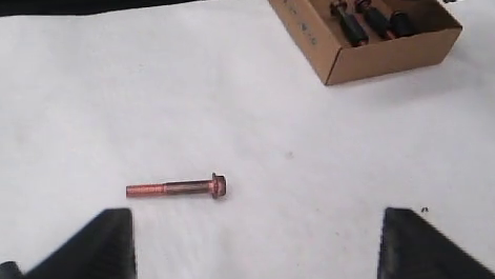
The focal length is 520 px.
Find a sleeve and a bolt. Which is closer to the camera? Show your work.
Sleeve: at (3, 274), depth ≈ 31.8 cm
Bolt: at (176, 187), depth ≈ 38.7 cm
Comparison: 31.8 < 38.7
Closer to the camera: sleeve
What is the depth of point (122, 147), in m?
0.41
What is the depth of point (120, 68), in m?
0.47
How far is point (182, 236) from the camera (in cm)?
37.2
